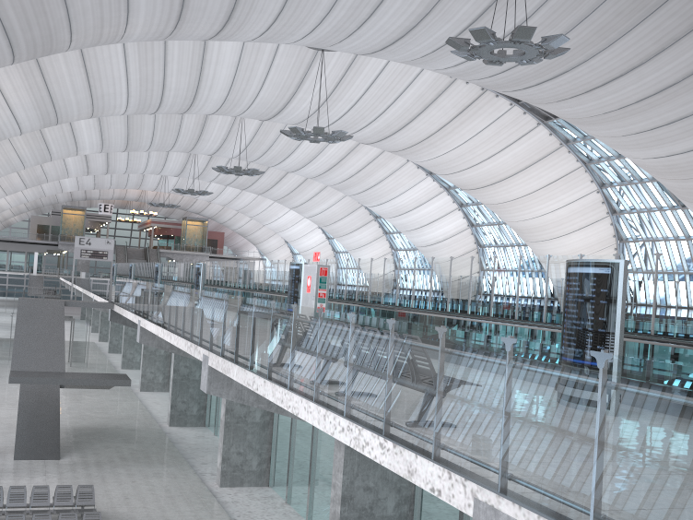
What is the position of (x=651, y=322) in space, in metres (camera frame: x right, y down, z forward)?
(4.83, 0.99, 13.06)

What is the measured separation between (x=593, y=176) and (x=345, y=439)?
48645 mm

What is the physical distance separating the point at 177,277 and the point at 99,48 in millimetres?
18179

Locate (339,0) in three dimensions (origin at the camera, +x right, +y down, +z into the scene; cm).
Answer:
(-27, -989, 3132)

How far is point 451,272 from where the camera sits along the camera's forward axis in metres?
19.4

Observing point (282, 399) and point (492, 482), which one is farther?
point (282, 399)

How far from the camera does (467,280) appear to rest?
61.2 feet

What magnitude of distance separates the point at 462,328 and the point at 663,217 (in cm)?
3994

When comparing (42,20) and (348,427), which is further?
(42,20)

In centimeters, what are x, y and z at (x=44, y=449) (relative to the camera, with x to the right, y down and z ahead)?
(-1001, 628, 2674)

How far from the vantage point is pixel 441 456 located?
6.30 m

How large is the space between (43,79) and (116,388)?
55.0 ft

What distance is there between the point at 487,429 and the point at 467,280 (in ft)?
42.9

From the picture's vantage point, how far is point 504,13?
3267 cm

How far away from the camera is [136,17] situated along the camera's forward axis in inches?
1186

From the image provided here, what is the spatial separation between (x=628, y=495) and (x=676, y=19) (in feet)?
107

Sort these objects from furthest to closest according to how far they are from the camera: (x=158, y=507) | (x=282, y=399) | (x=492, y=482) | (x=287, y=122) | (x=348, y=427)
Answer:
(x=287, y=122)
(x=158, y=507)
(x=282, y=399)
(x=348, y=427)
(x=492, y=482)

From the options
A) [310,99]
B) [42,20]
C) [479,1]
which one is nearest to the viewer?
[42,20]

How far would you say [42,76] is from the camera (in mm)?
42467

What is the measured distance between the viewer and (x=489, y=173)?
5553 cm

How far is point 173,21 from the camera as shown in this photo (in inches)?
1233

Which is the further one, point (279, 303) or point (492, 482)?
point (279, 303)

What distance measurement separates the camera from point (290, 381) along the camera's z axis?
9984 millimetres
